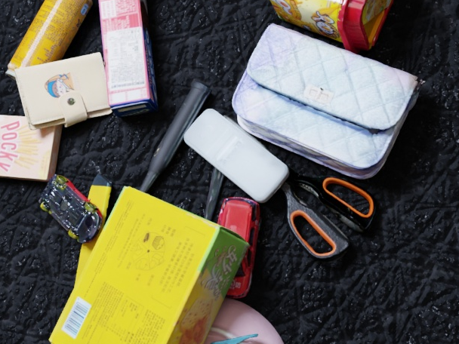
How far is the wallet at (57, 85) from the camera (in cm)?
89.9
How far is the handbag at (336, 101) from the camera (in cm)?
81.6
